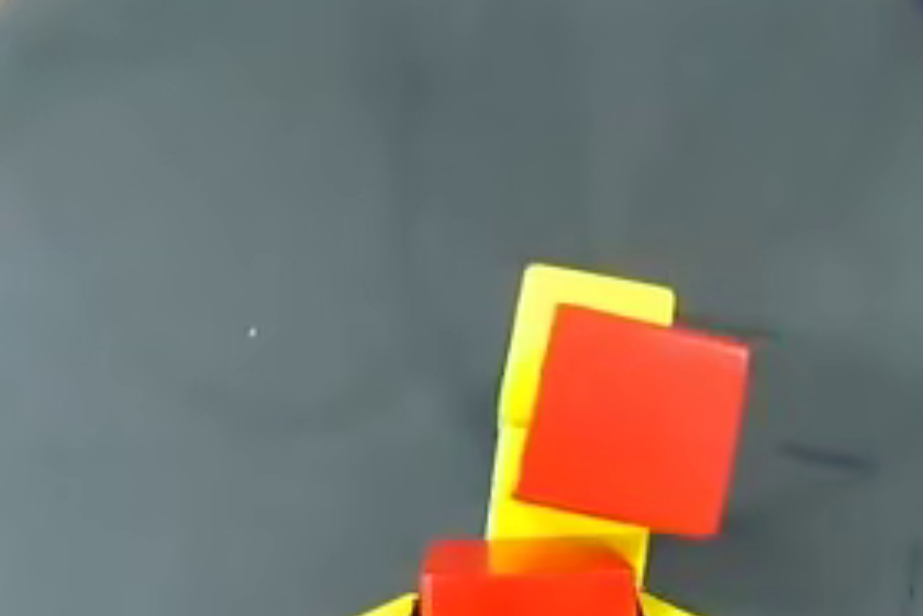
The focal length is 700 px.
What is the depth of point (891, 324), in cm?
22.8
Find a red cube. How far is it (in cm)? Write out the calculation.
Location: (637, 416)
Edges: (535, 399), (734, 444)
Apparent size = sqrt((734 - 535)^2 + (444 - 399)^2) = 204 px
Actual size ≈ 3.0 cm
Depth = focal length * actual size / apparent size = 700 * 3.0 / 204 = 10.3 cm
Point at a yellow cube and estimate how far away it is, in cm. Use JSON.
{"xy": [548, 284], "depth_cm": 13.4}
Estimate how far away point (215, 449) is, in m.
0.211
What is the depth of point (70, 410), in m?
0.210
